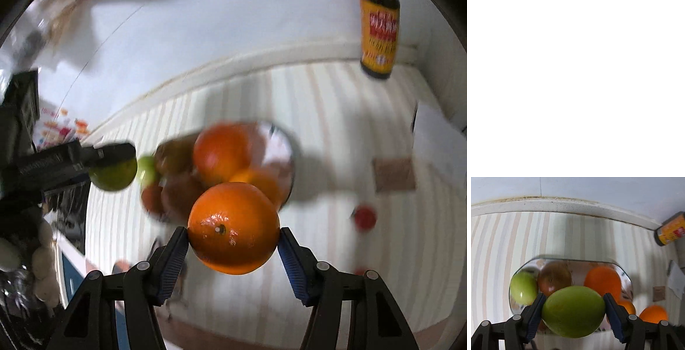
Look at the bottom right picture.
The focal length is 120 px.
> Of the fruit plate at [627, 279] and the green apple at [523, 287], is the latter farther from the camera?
no
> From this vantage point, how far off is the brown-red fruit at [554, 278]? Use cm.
18.6 centimeters
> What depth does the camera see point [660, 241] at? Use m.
0.326 meters
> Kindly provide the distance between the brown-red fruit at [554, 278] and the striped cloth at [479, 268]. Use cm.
21.0 centimeters
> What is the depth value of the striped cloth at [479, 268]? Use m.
0.210 meters
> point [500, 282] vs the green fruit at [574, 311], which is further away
point [500, 282]
